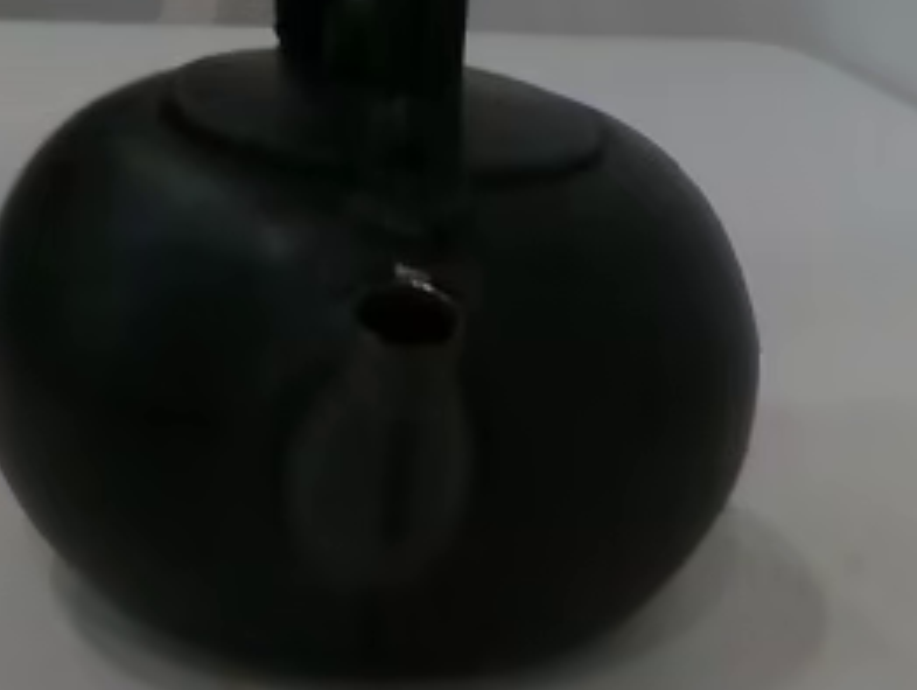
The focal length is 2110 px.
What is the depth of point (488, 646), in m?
0.352
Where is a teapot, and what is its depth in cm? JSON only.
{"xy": [365, 337], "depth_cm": 26.7}
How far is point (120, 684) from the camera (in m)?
0.357
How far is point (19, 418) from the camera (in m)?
0.342
